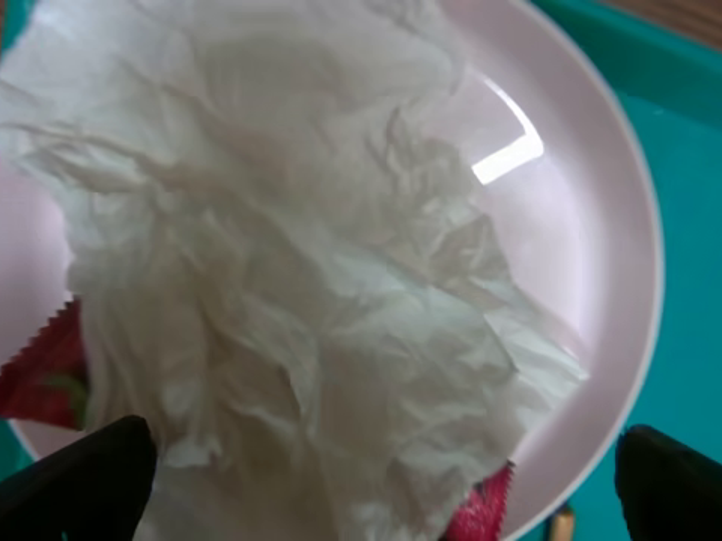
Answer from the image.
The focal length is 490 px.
Prompt: With the camera held level facing north, which way from centre lies the round pale plate at column 534, row 122, west or east? Answer in JSON.
Response: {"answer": "east"}

Prompt: To approach the red wrapper at column 41, row 385 from its side facing toward the gripper, should you come in from the right or left, in the camera's view? Answer in JSON.
Response: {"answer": "right"}

